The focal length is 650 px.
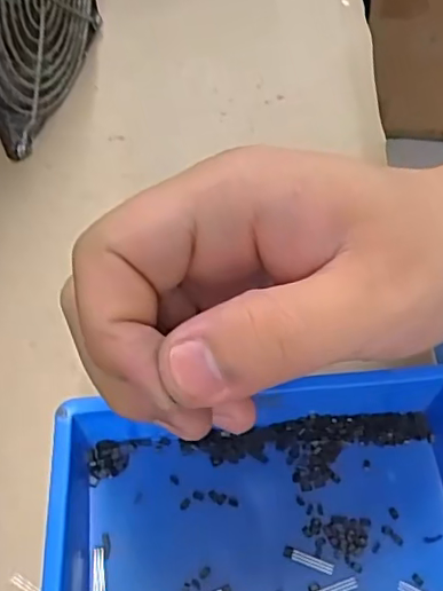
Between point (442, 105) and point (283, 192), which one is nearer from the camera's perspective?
point (283, 192)

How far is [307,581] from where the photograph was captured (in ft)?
0.756

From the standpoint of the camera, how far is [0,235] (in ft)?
1.045

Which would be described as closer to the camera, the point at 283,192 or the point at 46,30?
the point at 283,192

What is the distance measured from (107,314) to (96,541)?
116mm

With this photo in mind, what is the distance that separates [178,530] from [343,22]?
31.7cm

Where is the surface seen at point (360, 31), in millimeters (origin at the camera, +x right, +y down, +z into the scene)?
(86, -163, 400)

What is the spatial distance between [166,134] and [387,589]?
0.807 feet

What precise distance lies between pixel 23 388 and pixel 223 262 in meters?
0.141

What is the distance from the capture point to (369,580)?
0.231 meters

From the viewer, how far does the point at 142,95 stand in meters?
0.371

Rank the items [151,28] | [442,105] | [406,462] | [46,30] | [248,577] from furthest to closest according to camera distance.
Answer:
[442,105] → [151,28] → [46,30] → [406,462] → [248,577]

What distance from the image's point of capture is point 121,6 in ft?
1.370

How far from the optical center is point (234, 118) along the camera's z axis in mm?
360

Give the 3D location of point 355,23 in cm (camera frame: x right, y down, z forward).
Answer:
(8.4, -16.9, 40.3)

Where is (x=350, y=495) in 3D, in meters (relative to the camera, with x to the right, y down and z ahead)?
(0.050, 0.077, 0.247)

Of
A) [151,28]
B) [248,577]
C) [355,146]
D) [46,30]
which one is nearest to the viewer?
[248,577]

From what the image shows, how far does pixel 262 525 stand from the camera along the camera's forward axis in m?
0.242

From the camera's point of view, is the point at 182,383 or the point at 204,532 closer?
the point at 182,383

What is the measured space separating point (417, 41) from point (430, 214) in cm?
106.6

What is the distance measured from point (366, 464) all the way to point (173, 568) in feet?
0.273

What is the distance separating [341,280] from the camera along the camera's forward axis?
0.163 m

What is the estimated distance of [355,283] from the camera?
161 mm
